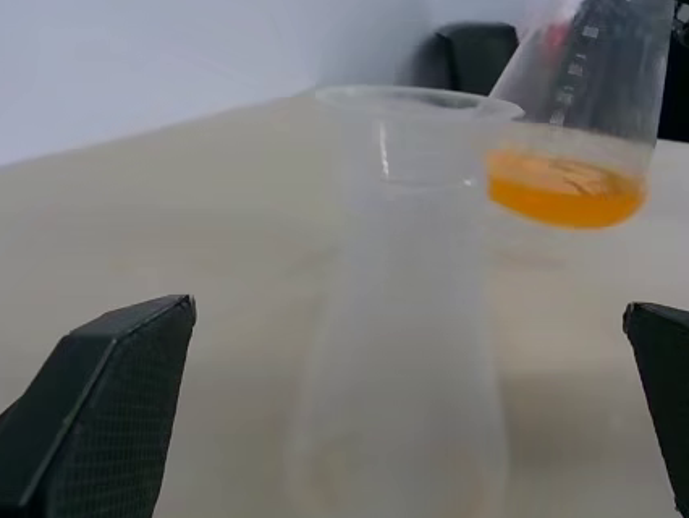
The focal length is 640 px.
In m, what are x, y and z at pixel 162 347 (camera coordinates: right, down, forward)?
(-0.025, 0.012, 0.089)

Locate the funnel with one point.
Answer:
[392,133]

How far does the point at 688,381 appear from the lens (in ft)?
0.270

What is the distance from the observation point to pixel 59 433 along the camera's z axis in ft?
0.202

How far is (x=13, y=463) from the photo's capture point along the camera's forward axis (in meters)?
0.059

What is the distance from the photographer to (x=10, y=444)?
6.1cm

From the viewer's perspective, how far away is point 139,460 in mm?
78

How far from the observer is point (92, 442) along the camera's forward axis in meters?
0.066

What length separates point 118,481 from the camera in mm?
72

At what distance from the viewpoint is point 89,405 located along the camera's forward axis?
2.57 inches

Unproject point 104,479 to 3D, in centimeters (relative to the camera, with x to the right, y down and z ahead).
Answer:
(-2.6, 2.4, 6.8)
